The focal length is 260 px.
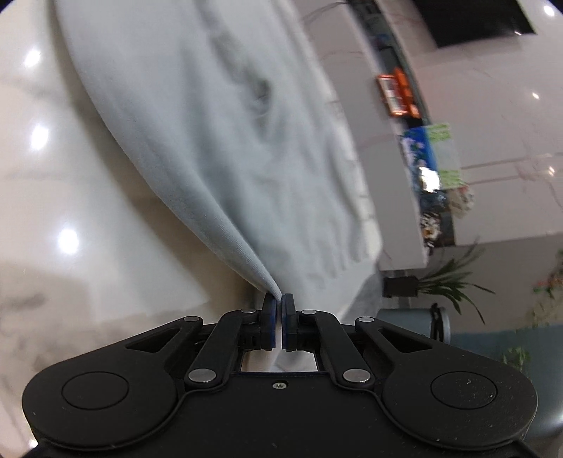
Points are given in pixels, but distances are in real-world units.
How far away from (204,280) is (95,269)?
84mm

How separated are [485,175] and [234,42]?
1.578 metres

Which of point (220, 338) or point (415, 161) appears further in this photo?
point (415, 161)

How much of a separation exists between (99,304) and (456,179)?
65.70 inches

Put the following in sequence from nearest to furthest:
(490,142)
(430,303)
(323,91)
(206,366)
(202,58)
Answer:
(206,366)
(202,58)
(323,91)
(490,142)
(430,303)

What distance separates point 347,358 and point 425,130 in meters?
1.596

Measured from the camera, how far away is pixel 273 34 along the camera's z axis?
305 millimetres

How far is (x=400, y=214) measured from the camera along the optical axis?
4.452 ft

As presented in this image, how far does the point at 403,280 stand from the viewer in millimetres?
1555

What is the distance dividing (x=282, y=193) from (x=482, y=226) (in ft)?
5.332

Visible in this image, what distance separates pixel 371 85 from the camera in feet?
3.768

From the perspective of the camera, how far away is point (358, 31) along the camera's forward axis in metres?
1.100

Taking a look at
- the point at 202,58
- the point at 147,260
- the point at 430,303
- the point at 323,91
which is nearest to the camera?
the point at 147,260

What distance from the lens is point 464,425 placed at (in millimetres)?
33

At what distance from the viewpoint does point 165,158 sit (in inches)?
4.88

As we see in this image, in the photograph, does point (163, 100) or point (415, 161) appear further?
point (415, 161)

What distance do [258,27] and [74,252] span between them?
1.147ft

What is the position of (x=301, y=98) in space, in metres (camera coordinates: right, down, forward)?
(0.030, -0.193, 0.332)

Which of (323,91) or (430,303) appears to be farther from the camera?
(430,303)

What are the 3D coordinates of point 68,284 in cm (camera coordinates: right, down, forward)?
(-12.6, 2.8, 11.8)

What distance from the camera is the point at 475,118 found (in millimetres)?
1081

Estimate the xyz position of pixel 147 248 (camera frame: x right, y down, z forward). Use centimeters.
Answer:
(-9.0, 0.8, 16.3)

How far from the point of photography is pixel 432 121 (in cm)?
125.2
